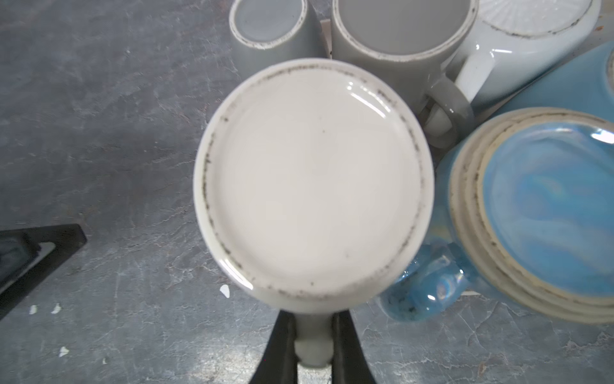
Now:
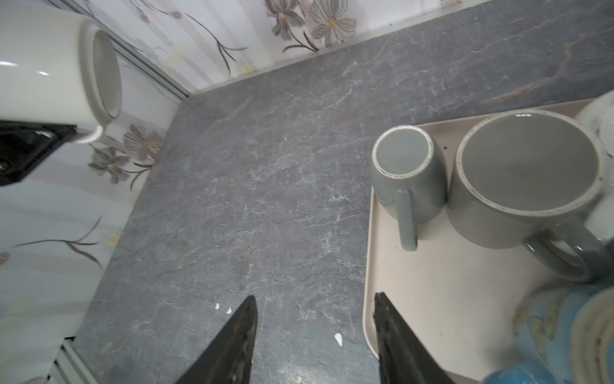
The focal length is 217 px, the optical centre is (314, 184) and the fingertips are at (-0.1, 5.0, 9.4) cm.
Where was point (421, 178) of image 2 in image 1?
[295, 47]
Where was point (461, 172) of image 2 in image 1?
[338, 19]
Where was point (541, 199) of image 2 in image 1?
[421, 40]
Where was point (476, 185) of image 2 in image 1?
[355, 32]
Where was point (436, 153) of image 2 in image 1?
[310, 11]
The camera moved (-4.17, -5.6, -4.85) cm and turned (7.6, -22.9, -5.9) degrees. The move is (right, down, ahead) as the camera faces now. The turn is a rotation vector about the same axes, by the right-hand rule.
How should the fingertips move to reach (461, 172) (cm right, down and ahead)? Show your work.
Match in image 1: (338, 19)
Lens distortion: small
With the camera's turn undone = (338, 19) rotated by (-7.6, 22.9, 5.9) degrees = (446, 49)
Disparity in y = 49 - 172 = -123 px
Pixels from centre = 49 - 184 = -135 px
Depth = (focal length * move down - pixels from centre * move ahead) / disparity = (217 * (-5.6) - (-135) * (-4.85)) / (-123) = (-1215.2 - 654.75) / (-123) = -1869.95 / (-123) = 15.2 cm
Right of the camera = (x - centre x) * depth / focal length = (461 - 314) * 15.2 / 217 = 10.3 cm
Down from the camera = (y - centre y) * depth / focal length = (172 - 184) * 15.2 / 217 = -0.8 cm
Offset = (right, down, depth) - fingertips = (10.3, -0.8, 15.2) - (-0.1, 5.0, 9.4) = (10.4, -5.8, 5.8) cm
Between the fingers? no
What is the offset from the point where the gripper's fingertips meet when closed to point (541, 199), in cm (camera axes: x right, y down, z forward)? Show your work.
Match in image 1: (421, 40)
Lens distortion: small
With the camera's turn undone = (421, 40) rotated by (-7.6, 22.9, 5.9) degrees = (565, 55)
Disparity in y = 55 - 199 = -144 px
Pixels from centre = 55 - 184 = -129 px
Depth = (focal length * move down - pixels from centre * move ahead) / disparity = (217 * (-5.6) - (-129) * (-4.85)) / (-144) = (-1215.2 - 625.65) / (-144) = -1840.85 / (-144) = 12.8 cm
Right of the camera = (x - centre x) * depth / focal length = (541 - 314) * 12.8 / 217 = 13.4 cm
Down from the camera = (y - centre y) * depth / focal length = (199 - 184) * 12.8 / 217 = 0.9 cm
Offset = (right, down, depth) - fingertips = (13.4, 0.9, 12.8) - (-0.1, 5.0, 9.4) = (13.5, -4.1, 3.4) cm
Between the fingers? no
